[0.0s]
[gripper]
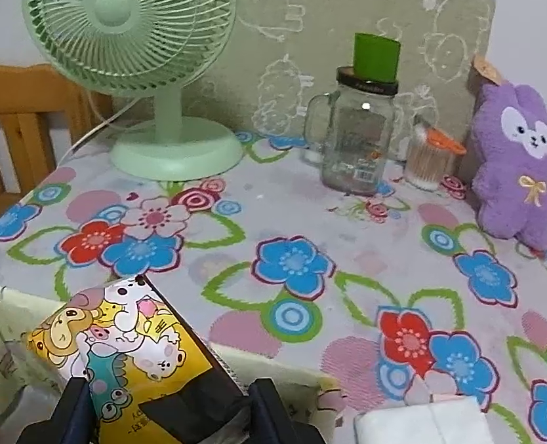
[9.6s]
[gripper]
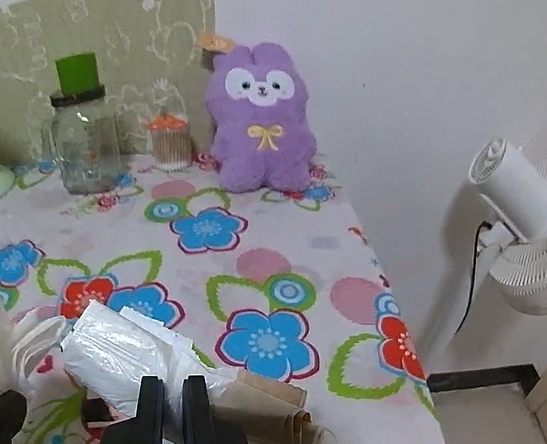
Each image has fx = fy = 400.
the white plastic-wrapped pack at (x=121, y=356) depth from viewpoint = 11.6 cm
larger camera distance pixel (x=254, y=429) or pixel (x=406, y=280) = pixel (x=406, y=280)
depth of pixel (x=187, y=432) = 8.4 cm
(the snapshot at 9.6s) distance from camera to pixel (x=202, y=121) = 61.4 cm
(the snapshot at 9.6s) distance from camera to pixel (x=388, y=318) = 34.1 cm
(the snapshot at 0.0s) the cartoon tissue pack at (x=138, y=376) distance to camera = 10.3 cm
